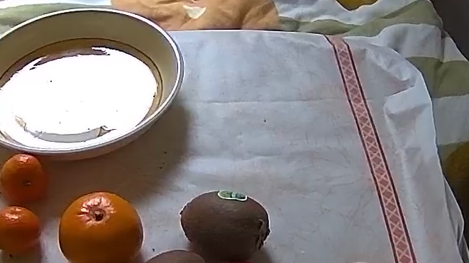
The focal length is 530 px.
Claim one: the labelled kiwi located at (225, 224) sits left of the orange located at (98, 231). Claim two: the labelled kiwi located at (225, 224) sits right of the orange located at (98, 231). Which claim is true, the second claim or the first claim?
The second claim
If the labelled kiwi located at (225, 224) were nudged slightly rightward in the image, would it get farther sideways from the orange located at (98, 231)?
Yes
